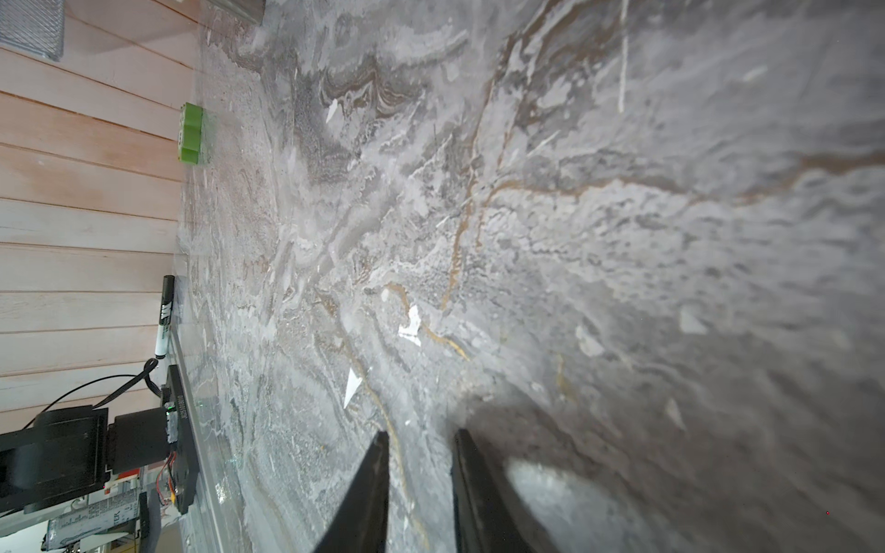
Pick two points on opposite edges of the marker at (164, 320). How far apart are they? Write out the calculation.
Real size ≈ 14.5 cm
Edges: (160, 358), (170, 275)
Apparent size = √((170 - 160)² + (358 - 275)²) = 84 px
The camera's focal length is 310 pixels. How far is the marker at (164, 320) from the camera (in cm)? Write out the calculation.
Depth = focal length · real size / apparent size = 310 · 14.5 / 84 = 53.5 cm
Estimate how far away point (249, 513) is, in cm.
22.9
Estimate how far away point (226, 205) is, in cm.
30.8
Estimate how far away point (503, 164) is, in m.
0.09
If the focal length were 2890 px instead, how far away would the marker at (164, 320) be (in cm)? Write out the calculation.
Depth = focal length · real size / apparent size = 2890 · 14.5 / 84 = 498.9 cm
